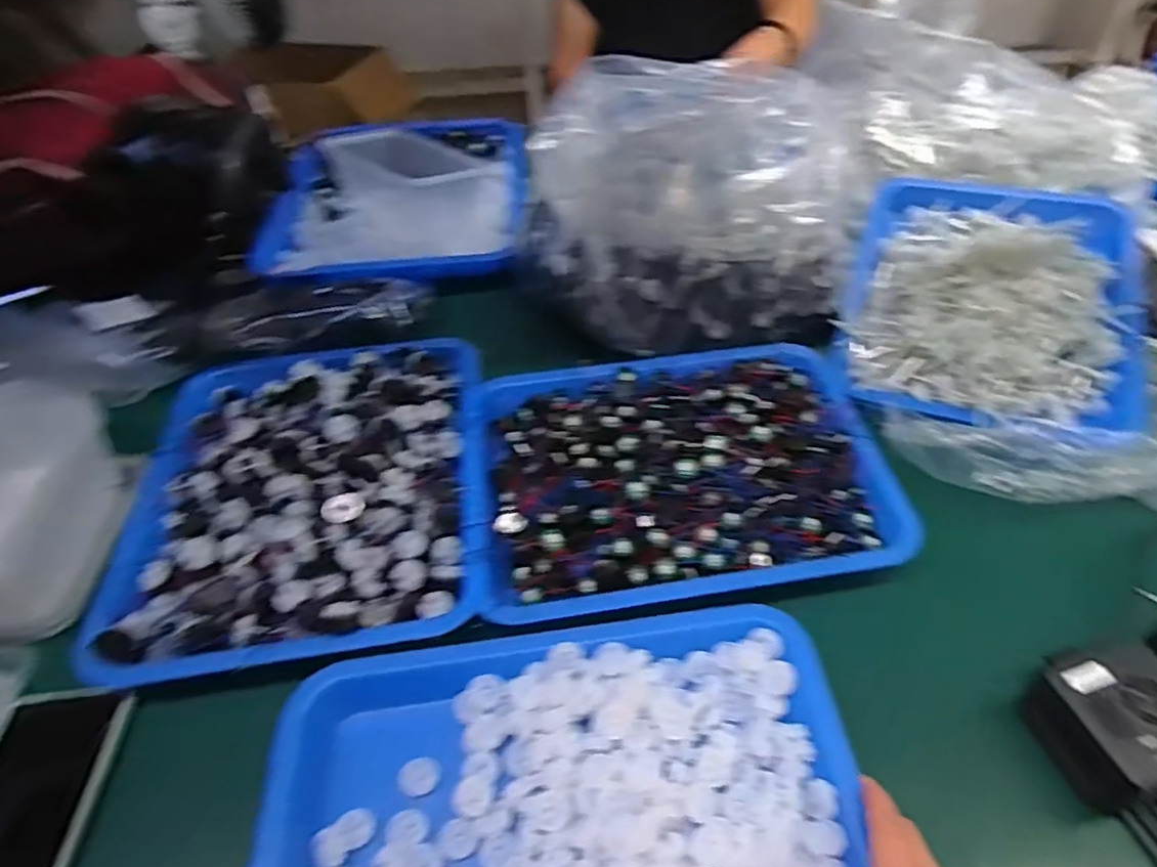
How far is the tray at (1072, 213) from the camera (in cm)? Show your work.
Edges: (843, 312), (1144, 312)
True size ~ 27.6 cm
Size in pixels = 1144 - 843 = 301 px
Focal length ~ 680 px
Depth = focal length * true size / size in pixels = 680 * 27.6 / 301 = 62.4 cm
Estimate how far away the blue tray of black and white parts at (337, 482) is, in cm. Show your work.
Edges: (92, 598), (475, 596)
True size ~ 28.6 cm
Size in pixels = sqrt((475 - 92)**2 + (598 - 596)**2) = 383 px
Depth = focal length * true size / size in pixels = 680 * 28.6 / 383 = 50.8 cm
